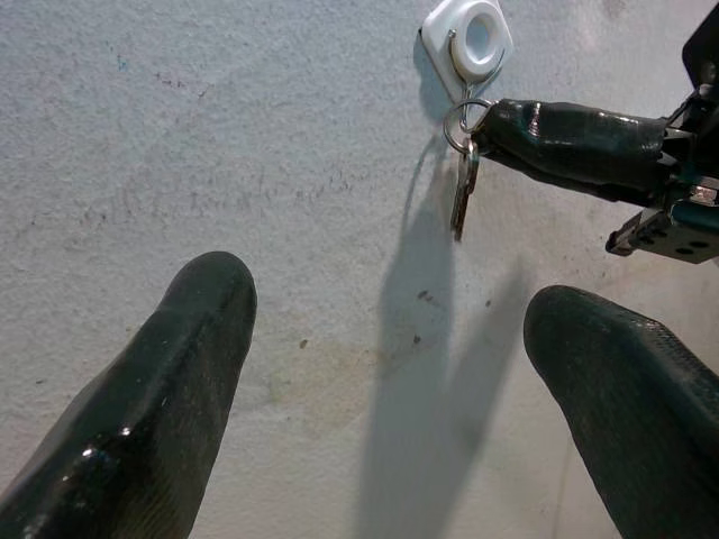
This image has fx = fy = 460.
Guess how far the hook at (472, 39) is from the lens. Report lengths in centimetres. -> Its depth is about 19.9 cm.
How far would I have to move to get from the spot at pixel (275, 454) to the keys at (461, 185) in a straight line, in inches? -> I'd say 6.3 in.
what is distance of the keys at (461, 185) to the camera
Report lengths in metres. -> It's 0.225 m away.
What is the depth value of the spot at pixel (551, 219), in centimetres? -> Roughly 27.1 cm from the viewpoint.
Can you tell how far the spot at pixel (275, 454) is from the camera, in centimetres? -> I'd estimate 21.8 cm.
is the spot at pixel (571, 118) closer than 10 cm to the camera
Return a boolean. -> false
